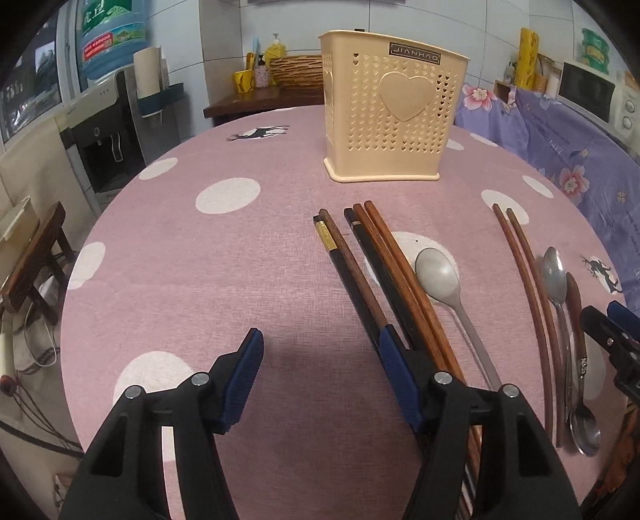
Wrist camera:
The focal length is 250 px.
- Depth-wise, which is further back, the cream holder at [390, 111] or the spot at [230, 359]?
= cream holder at [390, 111]
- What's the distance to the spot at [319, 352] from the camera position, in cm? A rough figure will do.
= 13
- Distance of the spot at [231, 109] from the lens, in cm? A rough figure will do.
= 65
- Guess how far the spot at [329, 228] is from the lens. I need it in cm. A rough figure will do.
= 19
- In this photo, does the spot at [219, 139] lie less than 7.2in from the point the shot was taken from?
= no
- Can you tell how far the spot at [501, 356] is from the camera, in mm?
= 117
